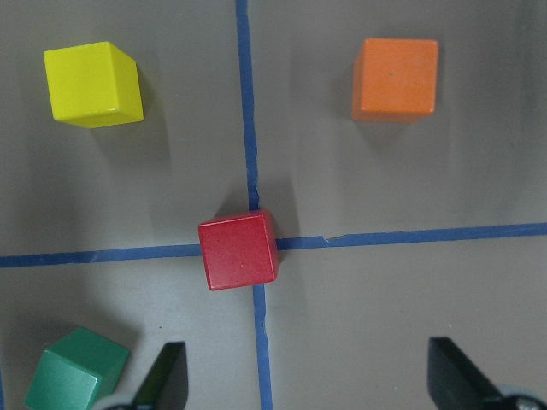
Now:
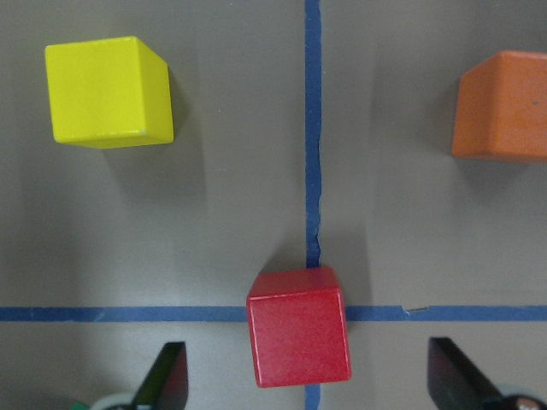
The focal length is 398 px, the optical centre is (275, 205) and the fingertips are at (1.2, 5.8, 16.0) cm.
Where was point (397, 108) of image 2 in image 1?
[309, 86]
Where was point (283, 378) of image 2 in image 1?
[227, 282]
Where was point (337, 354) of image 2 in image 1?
[264, 261]
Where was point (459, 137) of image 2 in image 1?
[353, 104]
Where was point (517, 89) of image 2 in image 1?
[377, 65]
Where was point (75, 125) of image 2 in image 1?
[68, 107]
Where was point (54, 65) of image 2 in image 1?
[51, 65]
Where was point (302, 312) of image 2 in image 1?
[238, 233]
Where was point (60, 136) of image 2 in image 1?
[58, 116]
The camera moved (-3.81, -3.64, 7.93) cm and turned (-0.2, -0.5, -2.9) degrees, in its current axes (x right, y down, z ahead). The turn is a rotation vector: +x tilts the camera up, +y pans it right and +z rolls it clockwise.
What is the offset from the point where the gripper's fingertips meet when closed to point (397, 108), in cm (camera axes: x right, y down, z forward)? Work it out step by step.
Same point in image 1: (309, 86)
Lens distortion: small
With the camera's turn undone = (309, 86) rotated by (0.2, 0.5, 2.9) degrees = (319, 86)
Disparity in x = 319 − 397 = -78 px
Pixels from centre = 319 − 275 = 44 px
Depth = (focal length × move right − pixels from centre × move ahead) / disparity = (398 × (-3.81) − 44 × 7.93) / (-78) = (-1516.38 − 348.92) / (-78) = -1865.3 / (-78) = 23.9 cm
Right of the camera = (x − centre x) × depth / focal length = (397 − 275) × 23.9 / 398 = 7.3 cm
Down from the camera = (y − centre y) × depth / focal length = (108 − 205) × 23.9 / 398 = -5.8 cm
Offset = (right, down, depth) − fingertips = (7.3, -5.8, 23.9) − (1.2, 5.8, 16.0) = (6.1, -11.6, 7.9) cm
Between the fingers? no
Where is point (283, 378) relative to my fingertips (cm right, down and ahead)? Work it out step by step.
Same point in image 1: (227, 282)
Lens distortion: small
With the camera's turn undone = (227, 282) rotated by (0.2, 0.5, 2.9) degrees = (227, 278)
Disparity in y = 278 − 378 = -100 px
Pixels from centre = 278 − 205 = 73 px
Depth = (focal length × move down − pixels from centre × move ahead) / disparity = (398 × (-3.64) − 73 × 7.93) / (-100) = (-1448.72 − 578.89) / (-100) = -2027.61 / (-100) = 20.3 cm
Right of the camera = (x − centre x) × depth / focal length = (283 − 275) × 20.3 / 398 = 0.4 cm
Down from the camera = (y − centre y) × depth / focal length = (378 − 205) × 20.3 / 398 = 8.8 cm
Offset = (right, down, depth) − fingertips = (0.4, 8.8, 20.3) − (1.2, 5.8, 16.0) = (-0.8, 3.0, 4.3) cm
Between the fingers? no
